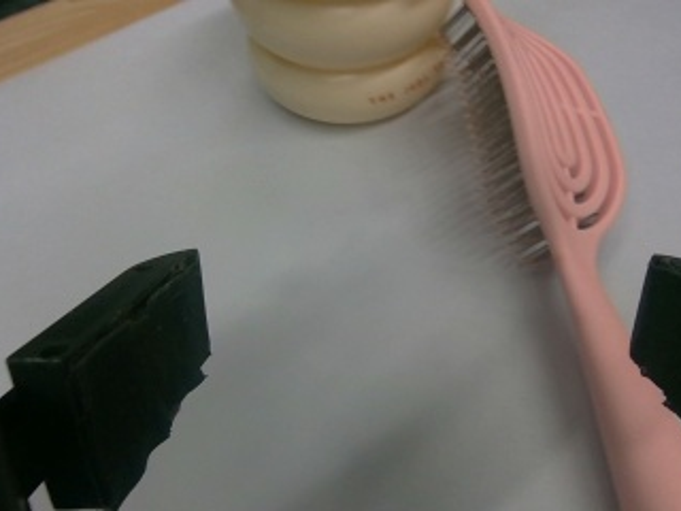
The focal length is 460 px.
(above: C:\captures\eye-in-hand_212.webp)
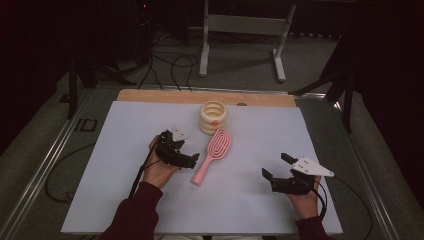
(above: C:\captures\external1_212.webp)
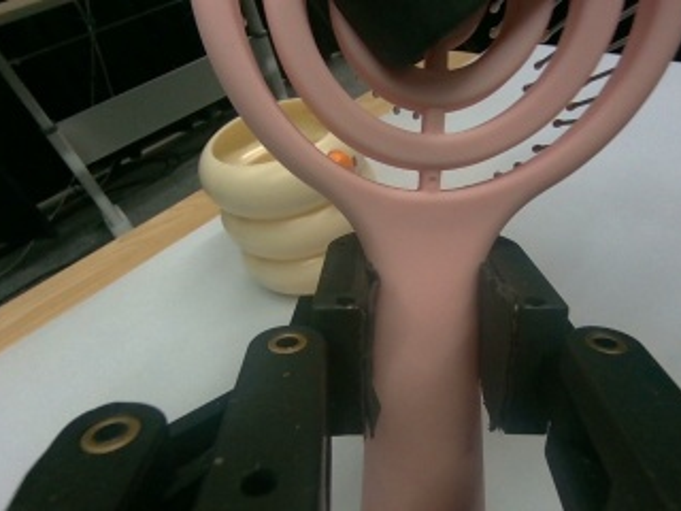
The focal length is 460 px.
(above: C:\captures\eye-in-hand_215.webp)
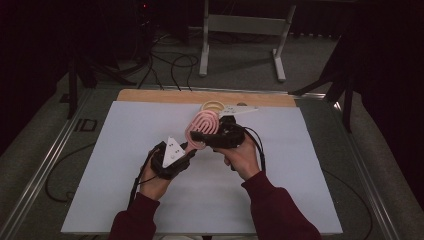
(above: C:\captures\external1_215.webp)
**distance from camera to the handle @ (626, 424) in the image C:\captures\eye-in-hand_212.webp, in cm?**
12.7 centimetres

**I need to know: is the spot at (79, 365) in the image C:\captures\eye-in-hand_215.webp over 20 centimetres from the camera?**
Yes

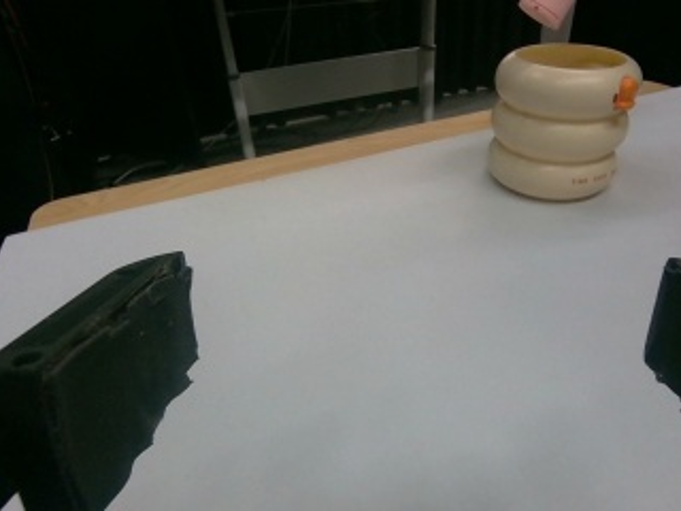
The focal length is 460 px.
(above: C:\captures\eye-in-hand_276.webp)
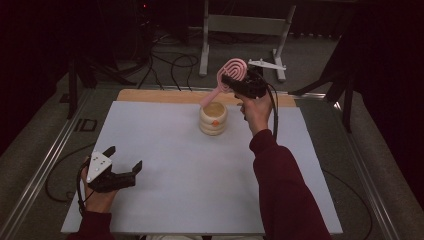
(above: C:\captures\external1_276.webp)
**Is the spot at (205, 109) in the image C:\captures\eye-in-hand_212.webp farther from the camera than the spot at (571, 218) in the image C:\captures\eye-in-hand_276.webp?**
No

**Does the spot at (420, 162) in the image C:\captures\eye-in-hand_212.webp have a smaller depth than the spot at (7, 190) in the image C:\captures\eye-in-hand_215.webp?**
Yes

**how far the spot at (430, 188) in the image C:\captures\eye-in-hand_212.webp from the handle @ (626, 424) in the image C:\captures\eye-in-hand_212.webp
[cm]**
12.1 centimetres

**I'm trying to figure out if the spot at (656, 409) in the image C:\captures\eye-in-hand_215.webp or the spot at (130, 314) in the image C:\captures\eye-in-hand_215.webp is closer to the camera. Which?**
The spot at (656, 409) in the image C:\captures\eye-in-hand_215.webp

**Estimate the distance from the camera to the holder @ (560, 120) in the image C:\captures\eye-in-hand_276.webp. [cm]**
31.2 centimetres

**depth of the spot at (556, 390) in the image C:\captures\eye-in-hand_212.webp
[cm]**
16.1 centimetres

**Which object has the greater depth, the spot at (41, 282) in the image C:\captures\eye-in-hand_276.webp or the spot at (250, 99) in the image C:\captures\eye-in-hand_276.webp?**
The spot at (250, 99) in the image C:\captures\eye-in-hand_276.webp

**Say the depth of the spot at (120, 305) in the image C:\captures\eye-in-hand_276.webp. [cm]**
7.3 centimetres

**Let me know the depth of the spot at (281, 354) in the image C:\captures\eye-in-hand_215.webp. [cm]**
7.0 centimetres

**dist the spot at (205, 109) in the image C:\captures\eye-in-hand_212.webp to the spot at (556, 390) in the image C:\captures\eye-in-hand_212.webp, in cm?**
21.1 centimetres

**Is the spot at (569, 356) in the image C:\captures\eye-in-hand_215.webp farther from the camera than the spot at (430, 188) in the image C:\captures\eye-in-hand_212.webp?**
No

